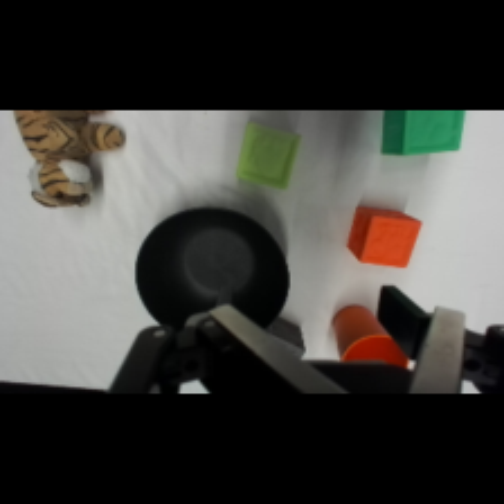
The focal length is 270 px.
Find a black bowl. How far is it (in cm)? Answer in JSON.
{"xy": [194, 262], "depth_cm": 36.8}
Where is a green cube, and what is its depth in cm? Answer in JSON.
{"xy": [406, 131], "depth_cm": 26.3}
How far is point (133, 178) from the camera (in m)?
0.334
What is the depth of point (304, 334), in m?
0.404
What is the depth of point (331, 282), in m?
0.376
